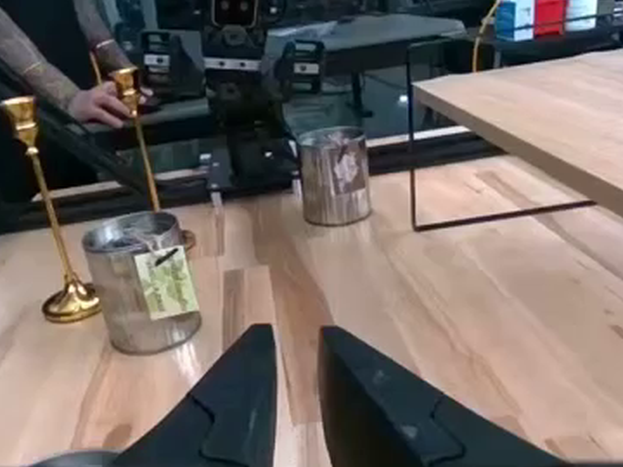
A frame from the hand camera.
Operator: The spot at (308, 454) or the spot at (319, 90): which one is farther away from the camera?
Robot: the spot at (319, 90)
Operator: I want to know how far the spot at (494, 147) is from the camera. Round it.
Robot: 31 in
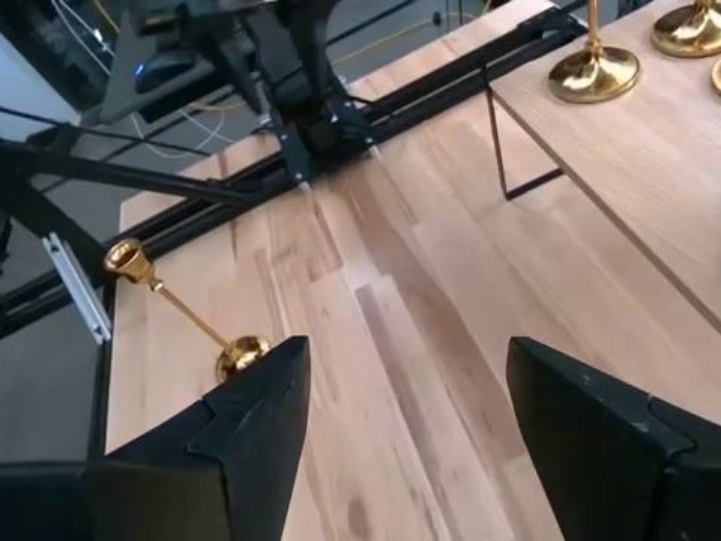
Operator: The spot at (262, 125) or the spot at (655, 432): which one is farther away from the camera?
Robot: the spot at (262, 125)
Operator: I want to know how far the spot at (250, 197) is from the camera. Round it.
Robot: 27 in
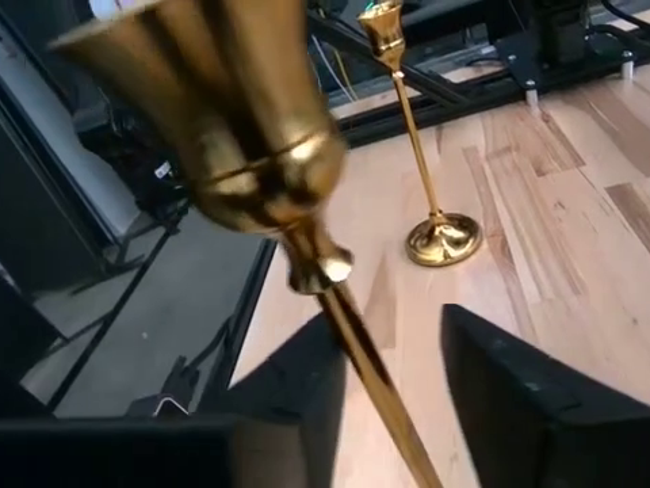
Operator: The spot at (327, 441) or the spot at (46, 22): which one is farther away from the camera?
Robot: the spot at (46, 22)
Operator: I want to know how far the spot at (30, 372) is from the camera. Round it.
Robot: 83 in
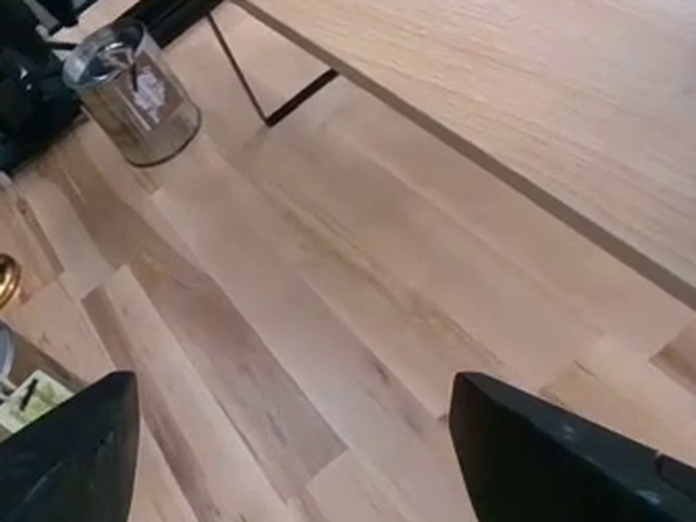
Operator: The spot at (327, 117) or the spot at (291, 312): which one is farther away from the camera?
Robot: the spot at (327, 117)
Operator: I want to know how far the spot at (678, 500) is from the camera. Round it.
Robot: 3 in
